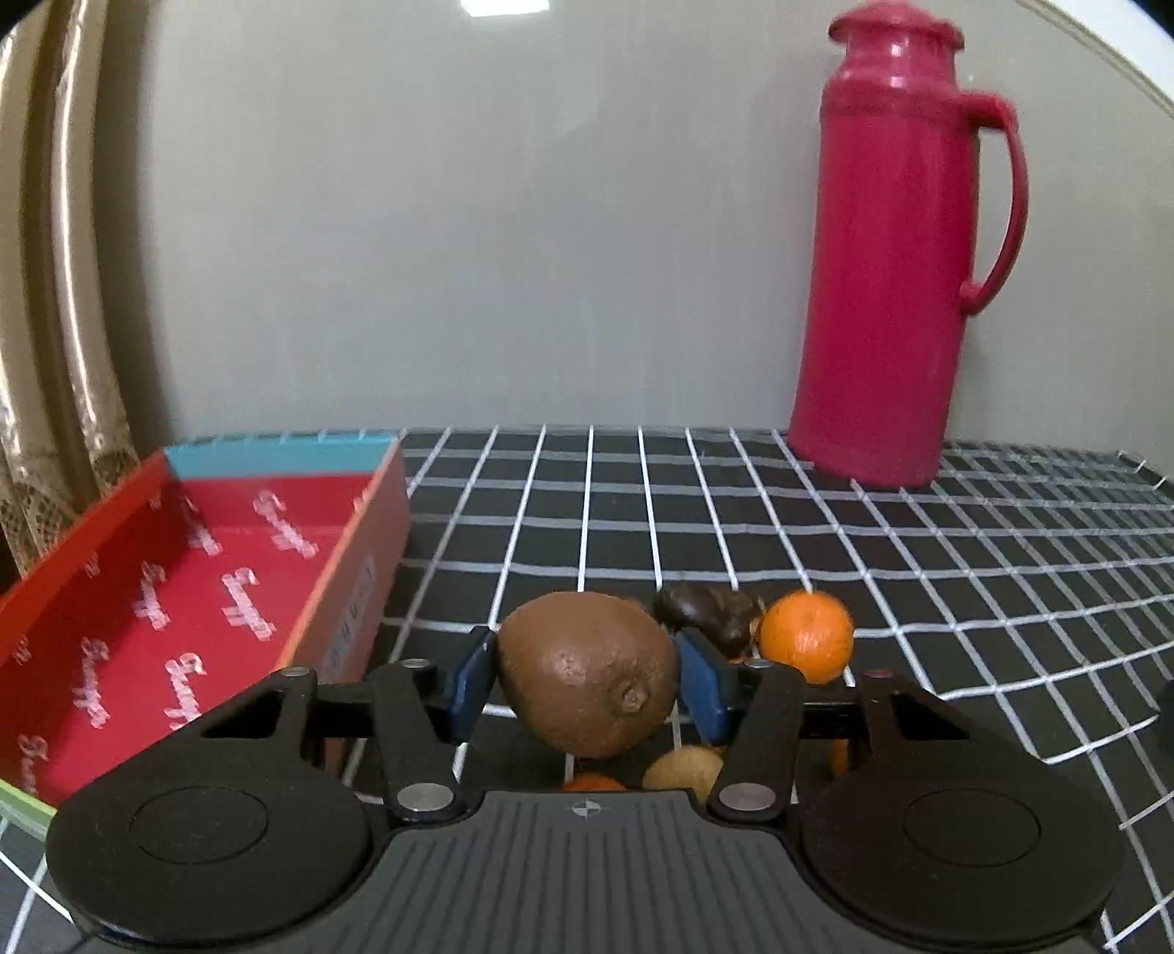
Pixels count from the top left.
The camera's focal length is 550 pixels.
Query: If every pixel's y were replaced by height minus y, which side would the box at (x=234, y=561) land on, right or left?
Result: left
Query: If this photo were printed mirror-reversed across a two-page spread, which page would the box at (x=234, y=561) be on, left or right?
Result: right
